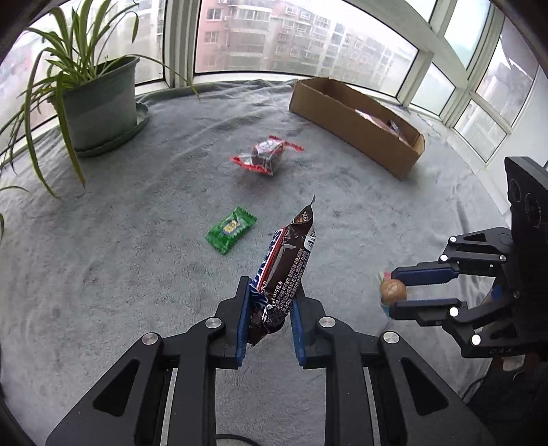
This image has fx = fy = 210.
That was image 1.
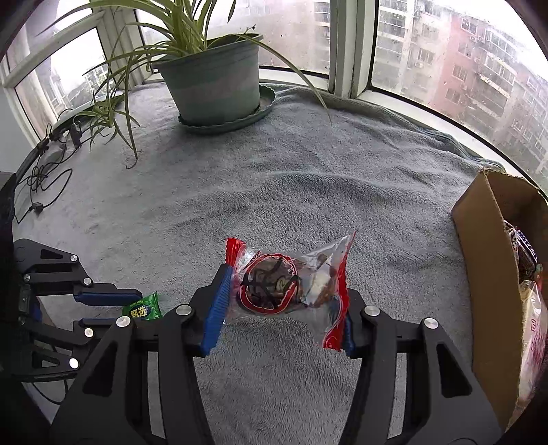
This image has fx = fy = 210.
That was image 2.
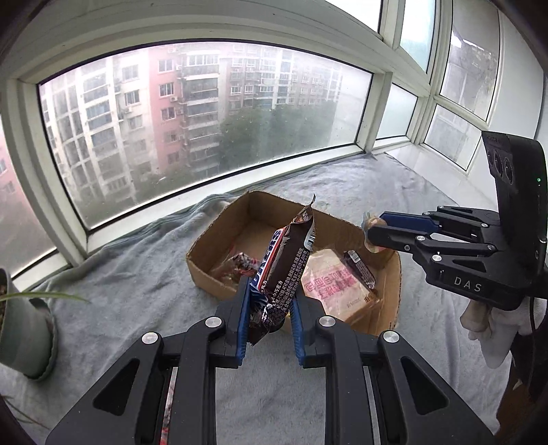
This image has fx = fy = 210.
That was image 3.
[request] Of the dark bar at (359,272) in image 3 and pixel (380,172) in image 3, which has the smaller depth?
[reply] dark bar at (359,272) in image 3
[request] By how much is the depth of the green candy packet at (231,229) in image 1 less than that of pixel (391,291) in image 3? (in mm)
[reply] 51
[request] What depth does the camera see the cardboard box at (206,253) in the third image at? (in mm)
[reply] 269
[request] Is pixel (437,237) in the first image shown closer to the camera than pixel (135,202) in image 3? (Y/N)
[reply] Y.
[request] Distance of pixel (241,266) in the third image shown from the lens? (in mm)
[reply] 259
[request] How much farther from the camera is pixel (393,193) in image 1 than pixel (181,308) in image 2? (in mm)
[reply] 202
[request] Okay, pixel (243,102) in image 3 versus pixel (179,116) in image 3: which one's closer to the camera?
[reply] pixel (179,116) in image 3
